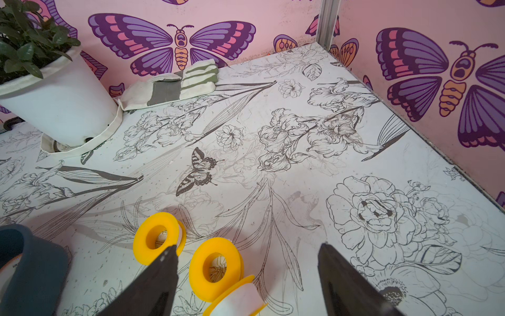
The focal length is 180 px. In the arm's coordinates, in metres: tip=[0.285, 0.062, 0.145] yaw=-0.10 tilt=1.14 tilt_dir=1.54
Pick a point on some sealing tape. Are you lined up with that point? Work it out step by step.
Sealing tape: pixel (241, 301)
Where the gripper would land if lowered vertically: (265, 283)
Offset right in the picture ≈ -0.019 m
Offset up in the picture ≈ -0.017 m
Picture right, in the arm's axes = (cos(yaw), sin(yaw)) = (cos(-0.10), sin(-0.10)) = (0.995, -0.100)
Picture up, in the arm's axes = (-sin(yaw), cos(yaw)) = (0.100, 0.995)
Move = offset right * picture right + offset up * picture up = -0.019 * (0.995, -0.100) + (-0.017) * (0.100, 0.995) = (-0.021, -0.015) m
Goal = tip + move = (0.285, 0.062) + (-0.021, -0.015) = (0.264, 0.047) m
Distance to move = sqrt((-0.021)^2 + (-0.015)^2) = 0.026 m
Lined up (within 0.02 m)? 0.026 >= 0.02, so no
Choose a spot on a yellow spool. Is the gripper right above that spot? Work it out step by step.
Yellow spool: pixel (218, 246)
Where the gripper would land if lowered vertically: (265, 283)
Offset right in the picture ≈ -0.052 m
Offset up in the picture ≈ 0.031 m
Picture right, in the arm's axes = (cos(yaw), sin(yaw)) = (cos(-0.10), sin(-0.10)) = (0.995, -0.100)
Picture up, in the arm's axes = (-sin(yaw), cos(yaw)) = (0.100, 0.995)
Move = offset right * picture right + offset up * picture up = -0.052 * (0.995, -0.100) + 0.031 * (0.100, 0.995) = (-0.049, 0.036) m
Goal = tip + move = (0.285, 0.062) + (-0.049, 0.036) = (0.236, 0.098) m
Distance to move = sqrt((-0.049)^2 + 0.036^2) = 0.061 m
Lined up (within 0.02 m)? 0.061 >= 0.02, so no
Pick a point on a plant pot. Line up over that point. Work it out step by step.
Plant pot: pixel (65, 103)
Where the gripper would land if lowered vertically: (265, 283)
Offset right in the picture ≈ -0.335 m
Offset up in the picture ≈ 0.237 m
Picture right, in the arm's axes = (cos(yaw), sin(yaw)) = (cos(-0.10), sin(-0.10)) = (0.995, -0.100)
Picture up, in the arm's axes = (-sin(yaw), cos(yaw)) = (0.100, 0.995)
Move = offset right * picture right + offset up * picture up = -0.335 * (0.995, -0.100) + 0.237 * (0.100, 0.995) = (-0.310, 0.269) m
Goal = tip + move = (0.285, 0.062) + (-0.310, 0.269) = (-0.025, 0.331) m
Distance to move = sqrt((-0.310)^2 + 0.269^2) = 0.410 m
Already lined up (within 0.02 m)? 0.410 >= 0.02, so no
